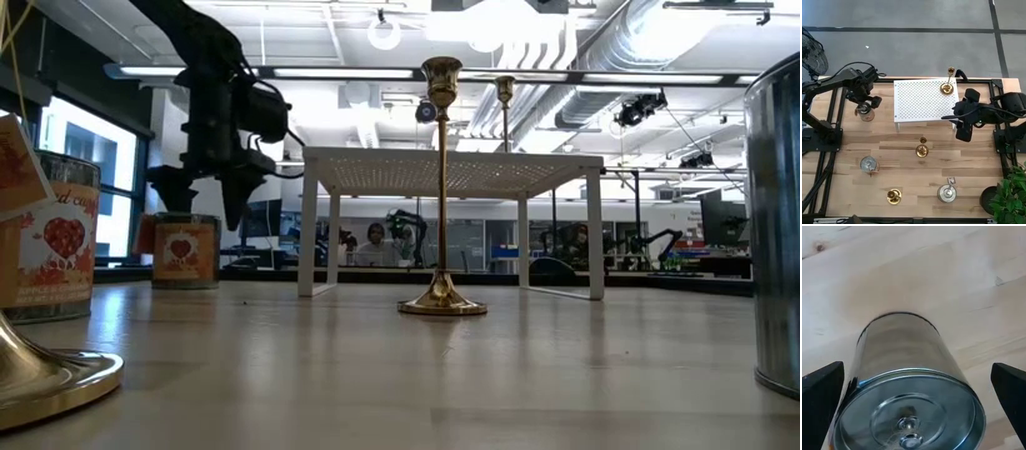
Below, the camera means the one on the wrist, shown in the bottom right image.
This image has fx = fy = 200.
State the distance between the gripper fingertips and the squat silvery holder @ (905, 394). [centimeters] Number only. 2.2
